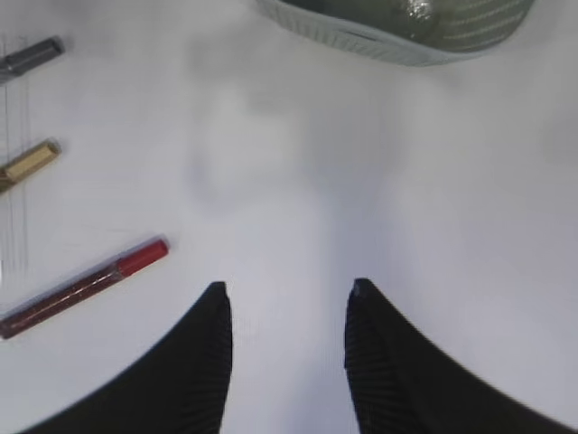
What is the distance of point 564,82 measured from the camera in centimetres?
30.4

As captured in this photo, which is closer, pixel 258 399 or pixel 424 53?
pixel 424 53

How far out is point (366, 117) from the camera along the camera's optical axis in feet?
0.998

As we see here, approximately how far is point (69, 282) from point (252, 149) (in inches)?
6.24

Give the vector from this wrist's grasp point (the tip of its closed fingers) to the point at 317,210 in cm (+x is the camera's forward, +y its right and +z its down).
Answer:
(18.9, 2.0, -1.8)

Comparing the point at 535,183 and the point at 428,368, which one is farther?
the point at 535,183

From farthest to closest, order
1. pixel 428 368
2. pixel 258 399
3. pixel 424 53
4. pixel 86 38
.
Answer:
pixel 258 399, pixel 86 38, pixel 424 53, pixel 428 368

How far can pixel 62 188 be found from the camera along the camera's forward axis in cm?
30.6

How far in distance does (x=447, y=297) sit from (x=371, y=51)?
17.8 centimetres

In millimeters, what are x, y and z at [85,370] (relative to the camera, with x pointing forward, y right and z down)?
(320, -147, 122)

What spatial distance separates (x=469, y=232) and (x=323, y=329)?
12.4cm

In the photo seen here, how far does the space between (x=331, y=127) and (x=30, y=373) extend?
0.277m

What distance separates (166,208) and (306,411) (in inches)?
7.04

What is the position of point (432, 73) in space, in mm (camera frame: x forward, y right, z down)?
(302, 96, -85)

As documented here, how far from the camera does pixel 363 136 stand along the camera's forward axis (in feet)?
1.002

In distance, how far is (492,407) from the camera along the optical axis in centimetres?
6.5

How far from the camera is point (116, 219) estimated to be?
1.012ft

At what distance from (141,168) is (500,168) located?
24.8cm

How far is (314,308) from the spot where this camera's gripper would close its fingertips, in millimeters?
204

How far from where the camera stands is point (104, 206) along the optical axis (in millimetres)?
307

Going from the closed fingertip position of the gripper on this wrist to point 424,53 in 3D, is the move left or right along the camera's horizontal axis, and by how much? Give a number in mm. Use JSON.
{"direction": "right", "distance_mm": 67}

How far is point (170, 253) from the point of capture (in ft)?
1.023

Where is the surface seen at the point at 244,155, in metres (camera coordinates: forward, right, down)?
(0.305, -0.032, -0.031)

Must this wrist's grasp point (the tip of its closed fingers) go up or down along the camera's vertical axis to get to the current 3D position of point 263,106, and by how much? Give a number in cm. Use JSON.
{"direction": "up", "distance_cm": 8.9}

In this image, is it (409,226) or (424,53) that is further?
(409,226)

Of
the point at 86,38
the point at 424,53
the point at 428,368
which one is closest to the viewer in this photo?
the point at 428,368

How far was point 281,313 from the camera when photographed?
0.318 m
